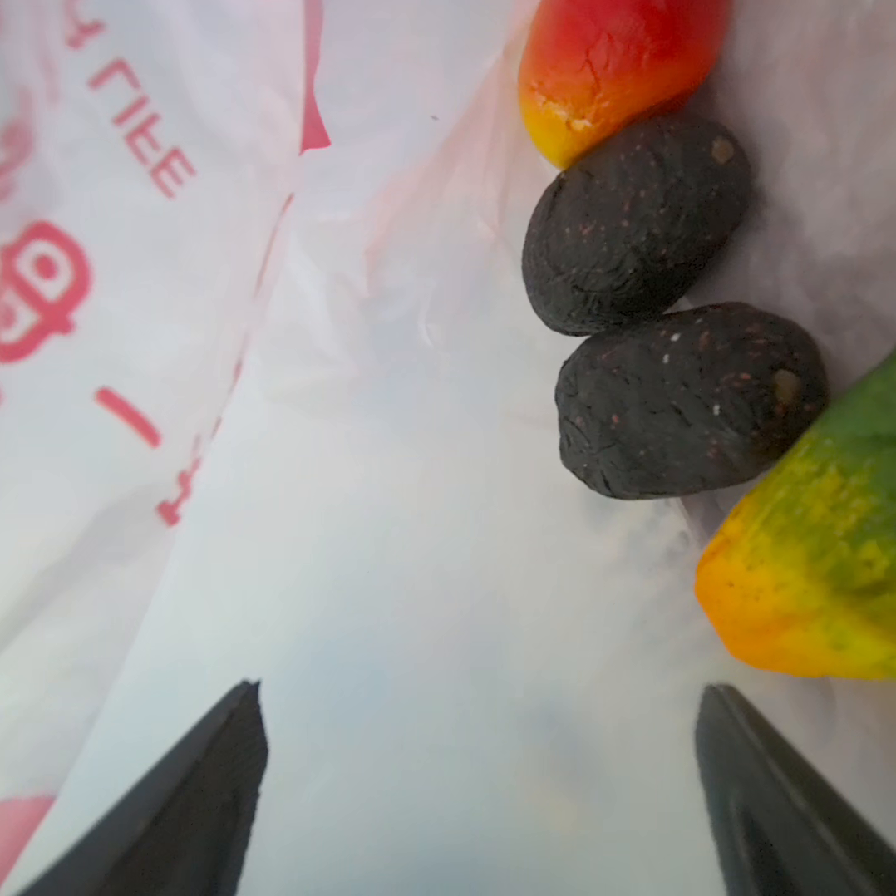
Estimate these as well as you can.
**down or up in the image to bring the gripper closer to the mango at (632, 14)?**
Up.

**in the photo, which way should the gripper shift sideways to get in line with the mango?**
Right.

